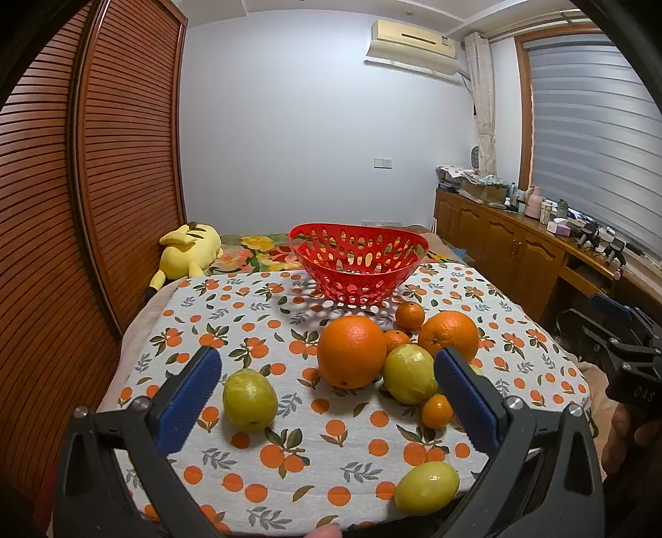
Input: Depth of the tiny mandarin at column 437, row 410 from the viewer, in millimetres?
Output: It's roughly 215 mm from the lens.
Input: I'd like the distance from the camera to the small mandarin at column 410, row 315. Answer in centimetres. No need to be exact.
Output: Close to 36 cm.
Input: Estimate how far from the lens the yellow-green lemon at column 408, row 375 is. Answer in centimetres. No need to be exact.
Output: It's roughly 24 cm from the lens.
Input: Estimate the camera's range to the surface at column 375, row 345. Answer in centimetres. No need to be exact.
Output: 26 cm.
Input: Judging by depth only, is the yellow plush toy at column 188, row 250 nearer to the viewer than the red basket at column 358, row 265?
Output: no
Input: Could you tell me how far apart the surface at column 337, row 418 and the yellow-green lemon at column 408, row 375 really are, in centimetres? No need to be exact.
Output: Around 9 cm.
